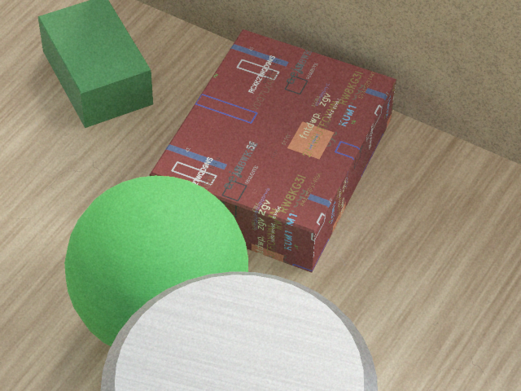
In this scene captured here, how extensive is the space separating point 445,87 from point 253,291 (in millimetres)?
195

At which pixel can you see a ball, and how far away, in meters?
[146,248], 0.454 meters

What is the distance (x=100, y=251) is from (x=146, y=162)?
0.338 ft

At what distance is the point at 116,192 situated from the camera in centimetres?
47.2

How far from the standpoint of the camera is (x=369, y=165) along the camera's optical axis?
0.557m

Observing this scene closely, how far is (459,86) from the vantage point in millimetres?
546

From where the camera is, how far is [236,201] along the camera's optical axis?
51.1 centimetres

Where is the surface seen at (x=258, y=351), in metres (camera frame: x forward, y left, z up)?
(0.372, 0.001, -0.042)

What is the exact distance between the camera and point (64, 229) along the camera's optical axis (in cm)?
53.5

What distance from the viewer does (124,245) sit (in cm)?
45.5

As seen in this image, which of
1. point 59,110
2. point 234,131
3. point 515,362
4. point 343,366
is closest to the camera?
point 343,366

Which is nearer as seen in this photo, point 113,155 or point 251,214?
point 251,214

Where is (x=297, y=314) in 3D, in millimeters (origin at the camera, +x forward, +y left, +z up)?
(380, -10, -32)

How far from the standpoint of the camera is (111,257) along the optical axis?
0.456 metres

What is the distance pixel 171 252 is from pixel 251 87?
0.114 metres

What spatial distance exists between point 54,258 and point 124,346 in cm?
16.0

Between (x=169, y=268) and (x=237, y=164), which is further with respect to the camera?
(x=237, y=164)

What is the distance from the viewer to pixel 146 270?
0.453m
